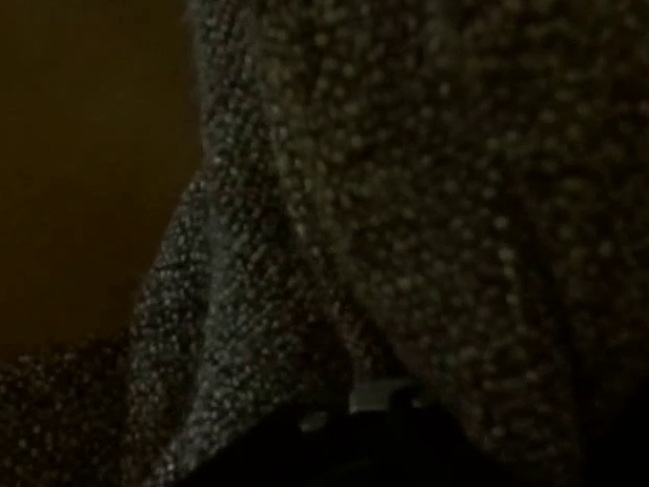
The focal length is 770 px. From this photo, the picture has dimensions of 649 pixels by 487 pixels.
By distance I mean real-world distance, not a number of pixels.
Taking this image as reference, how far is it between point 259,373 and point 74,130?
98mm

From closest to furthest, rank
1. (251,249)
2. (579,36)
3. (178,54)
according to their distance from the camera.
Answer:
(579,36), (251,249), (178,54)

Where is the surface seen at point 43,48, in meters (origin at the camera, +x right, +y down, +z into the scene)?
(-0.070, -0.048, 0.196)

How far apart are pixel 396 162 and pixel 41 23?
0.411ft

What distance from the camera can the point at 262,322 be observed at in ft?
0.464

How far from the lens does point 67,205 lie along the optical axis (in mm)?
215

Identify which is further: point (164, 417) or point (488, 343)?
point (164, 417)

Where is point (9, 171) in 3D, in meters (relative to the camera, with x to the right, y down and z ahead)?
(-0.086, -0.019, 0.213)

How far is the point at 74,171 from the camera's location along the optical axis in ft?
0.688

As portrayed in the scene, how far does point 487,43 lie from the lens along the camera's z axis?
99mm

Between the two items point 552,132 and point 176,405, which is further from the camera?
point 176,405

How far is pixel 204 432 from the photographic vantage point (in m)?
0.150

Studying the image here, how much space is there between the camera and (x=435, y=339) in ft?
0.348

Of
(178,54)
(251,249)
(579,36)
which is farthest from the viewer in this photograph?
(178,54)

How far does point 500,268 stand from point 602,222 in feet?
0.049

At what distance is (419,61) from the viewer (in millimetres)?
103

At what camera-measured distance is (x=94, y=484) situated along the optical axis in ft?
0.575

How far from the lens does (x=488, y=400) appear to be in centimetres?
10.3

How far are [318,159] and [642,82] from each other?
44 millimetres

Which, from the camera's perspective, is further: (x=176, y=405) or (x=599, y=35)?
(x=176, y=405)

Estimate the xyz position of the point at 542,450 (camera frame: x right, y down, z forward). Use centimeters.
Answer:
(2.9, 2.8, 10.2)
